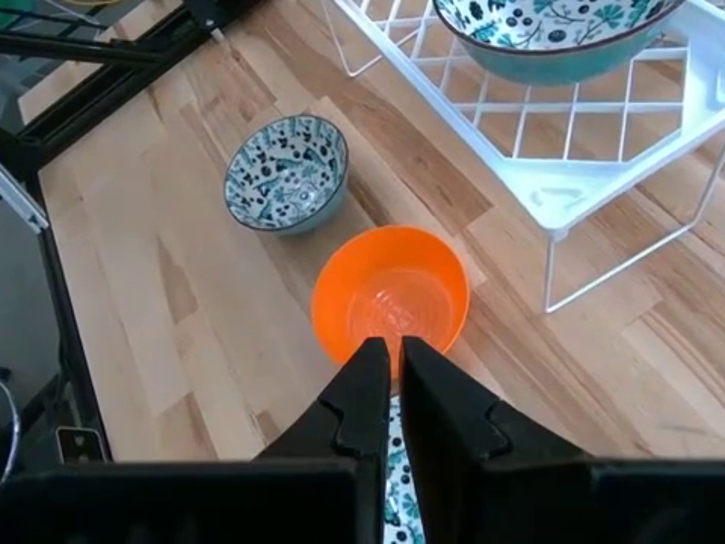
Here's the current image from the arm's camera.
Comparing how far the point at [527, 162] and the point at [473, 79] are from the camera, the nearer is the point at [527, 162].
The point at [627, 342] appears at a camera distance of 34.5 cm.
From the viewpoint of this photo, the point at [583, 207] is 23.3 cm away.
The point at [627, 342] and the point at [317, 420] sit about 33.8 cm from each other.
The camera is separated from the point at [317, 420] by 6.7 cm.
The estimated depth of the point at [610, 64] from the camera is 22.5 cm.
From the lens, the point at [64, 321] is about 52.6 cm away.
